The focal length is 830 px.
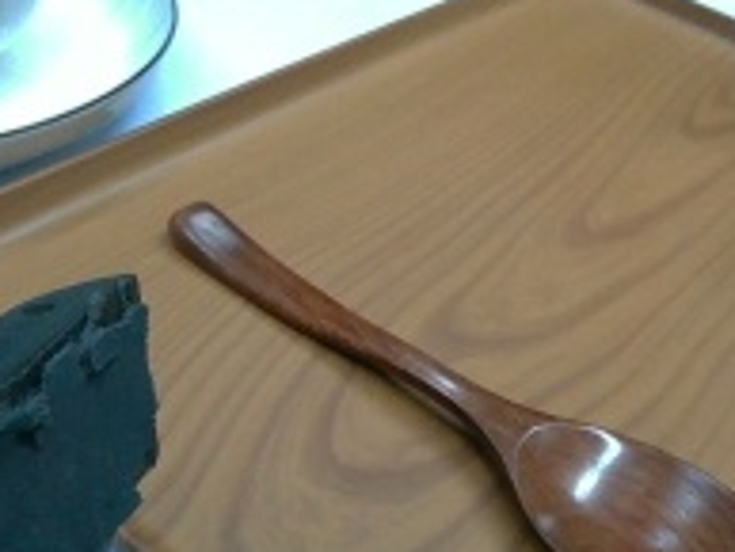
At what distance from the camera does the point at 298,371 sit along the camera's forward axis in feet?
0.70

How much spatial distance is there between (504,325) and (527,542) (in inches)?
2.73

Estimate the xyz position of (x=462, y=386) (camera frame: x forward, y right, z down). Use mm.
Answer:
(202, 24, 27)

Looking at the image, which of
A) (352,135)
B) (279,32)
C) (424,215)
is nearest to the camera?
(424,215)

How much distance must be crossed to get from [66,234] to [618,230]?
173 millimetres

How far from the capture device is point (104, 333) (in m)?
0.09

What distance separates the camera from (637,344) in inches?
9.24

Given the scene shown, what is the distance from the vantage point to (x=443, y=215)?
10.64 inches

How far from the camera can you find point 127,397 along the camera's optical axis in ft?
0.29

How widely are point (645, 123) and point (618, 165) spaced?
1.59 inches

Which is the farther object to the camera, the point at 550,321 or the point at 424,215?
the point at 424,215

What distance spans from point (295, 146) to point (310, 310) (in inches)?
3.37

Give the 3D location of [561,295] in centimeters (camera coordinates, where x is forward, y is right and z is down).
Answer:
(24.8, 6.0, 0.6)

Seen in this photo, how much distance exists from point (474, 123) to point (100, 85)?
0.13 m

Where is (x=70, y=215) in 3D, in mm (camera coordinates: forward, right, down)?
(250, -84, -17)

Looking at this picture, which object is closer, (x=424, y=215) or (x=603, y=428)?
(x=603, y=428)

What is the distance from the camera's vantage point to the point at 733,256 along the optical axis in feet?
0.89

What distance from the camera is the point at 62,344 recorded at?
0.08 m

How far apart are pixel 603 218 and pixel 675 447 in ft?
0.32

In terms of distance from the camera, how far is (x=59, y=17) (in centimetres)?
31.9

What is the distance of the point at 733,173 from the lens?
312 mm

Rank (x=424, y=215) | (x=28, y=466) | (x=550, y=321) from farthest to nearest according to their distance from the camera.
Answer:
(x=424, y=215)
(x=550, y=321)
(x=28, y=466)

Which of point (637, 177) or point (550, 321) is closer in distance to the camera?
point (550, 321)
